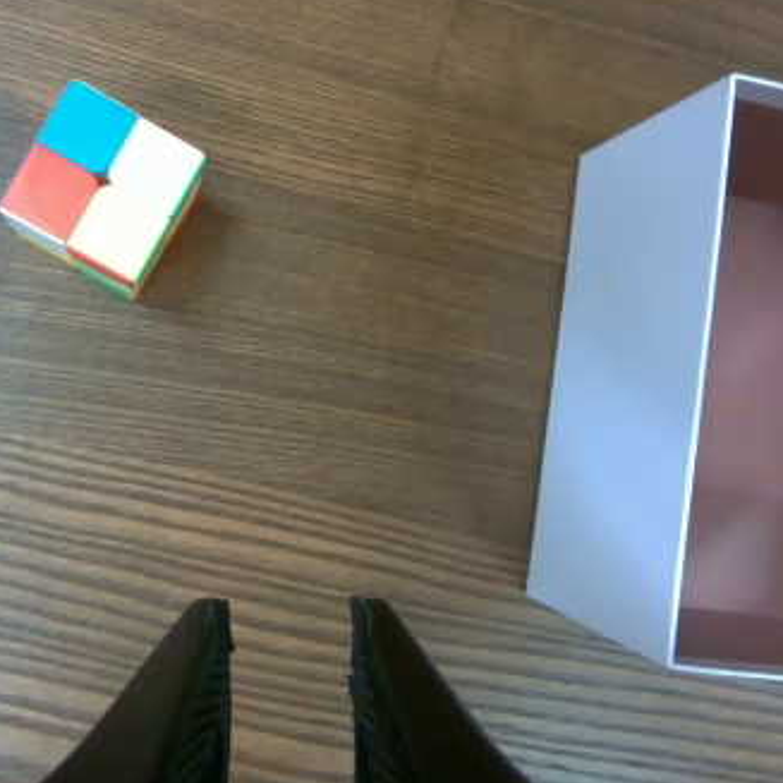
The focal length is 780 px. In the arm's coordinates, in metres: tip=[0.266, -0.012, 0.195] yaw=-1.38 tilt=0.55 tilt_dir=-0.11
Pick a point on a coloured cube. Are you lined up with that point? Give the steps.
Coloured cube: at (96, 199)
Going straight down, the gripper lands at: (198, 481)
Error right in the image ≈ -0.037 m
Error up in the image ≈ 0.094 m
Image right, in the arm's axes = (cos(yaw), sin(yaw)) = (cos(-1.38), sin(-1.38)) = (0.190, -0.982)
Image up, in the arm's axes = (-sin(yaw), cos(yaw)) = (0.982, 0.190)
Move = error right × image right + error up × image up = -0.037 × (0.190, -0.982) + 0.094 × (0.982, 0.190) = (0.085, 0.054) m
Target = tip + move = (0.266, -0.012) + (0.085, 0.054) = (0.351, 0.042) m
Distance to move = √(0.085² + 0.054²) = 0.101 m
Lined up (within 0.02 m)? 0.101 ≥ 0.02, so no
